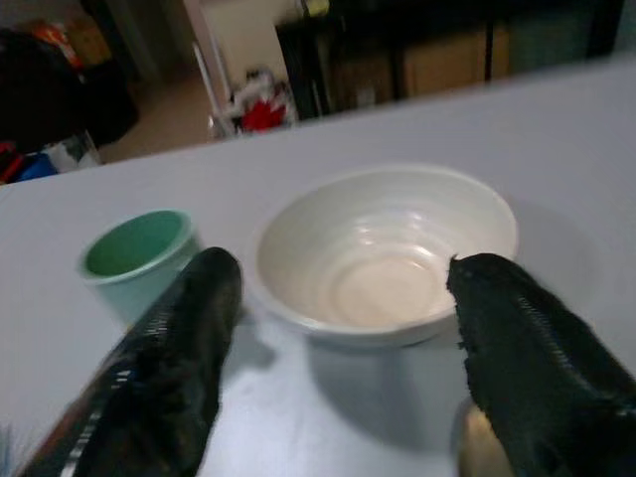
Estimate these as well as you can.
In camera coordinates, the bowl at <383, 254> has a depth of 324 mm.
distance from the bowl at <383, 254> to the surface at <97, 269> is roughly 216 mm
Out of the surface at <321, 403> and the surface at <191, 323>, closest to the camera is the surface at <191, 323>.
